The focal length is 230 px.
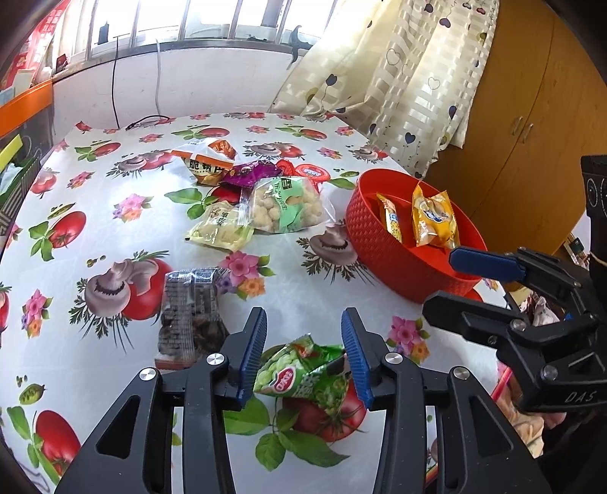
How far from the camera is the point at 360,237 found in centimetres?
22.9

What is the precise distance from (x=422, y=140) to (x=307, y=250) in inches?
30.65

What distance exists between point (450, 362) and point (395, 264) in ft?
0.375

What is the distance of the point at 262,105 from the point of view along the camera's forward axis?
534 mm

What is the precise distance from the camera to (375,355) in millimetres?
80

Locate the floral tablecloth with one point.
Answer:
(94, 342)

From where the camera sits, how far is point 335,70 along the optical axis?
1.661 feet

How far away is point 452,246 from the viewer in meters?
0.256

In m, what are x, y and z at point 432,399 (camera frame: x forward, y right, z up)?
(0.061, 0.046, -0.050)

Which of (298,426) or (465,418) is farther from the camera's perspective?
(298,426)

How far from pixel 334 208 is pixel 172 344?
0.765 feet

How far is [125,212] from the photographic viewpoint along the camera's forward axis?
0.663 feet

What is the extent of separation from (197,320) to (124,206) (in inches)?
7.15

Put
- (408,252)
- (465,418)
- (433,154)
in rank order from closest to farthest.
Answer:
(465,418), (408,252), (433,154)

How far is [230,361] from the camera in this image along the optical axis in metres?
0.077

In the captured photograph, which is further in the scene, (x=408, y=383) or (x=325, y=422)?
(x=325, y=422)

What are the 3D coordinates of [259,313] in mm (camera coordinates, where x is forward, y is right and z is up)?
(110, -20, -28)

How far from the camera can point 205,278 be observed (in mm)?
151
